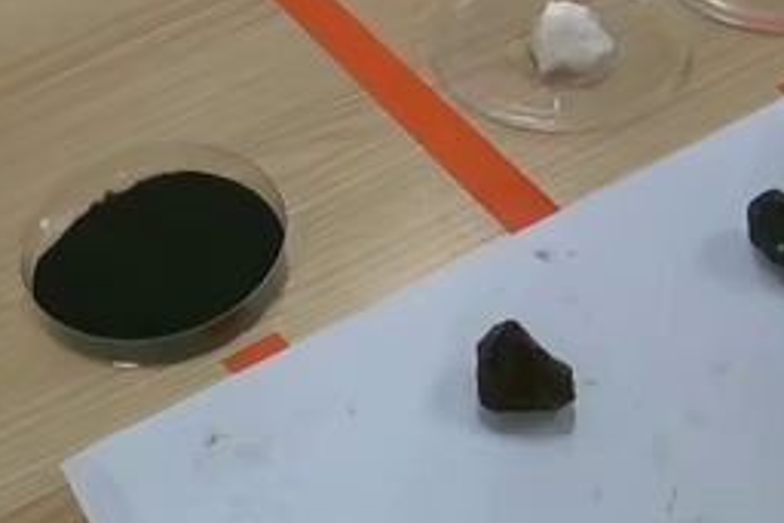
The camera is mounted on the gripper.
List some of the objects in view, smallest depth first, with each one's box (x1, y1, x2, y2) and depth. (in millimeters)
dark rock: [478, 321, 576, 413]; 326 mm
black powder: [31, 171, 285, 339]; 392 mm
petri dish: [21, 144, 288, 367]; 394 mm
white rock: [530, 0, 616, 76]; 427 mm

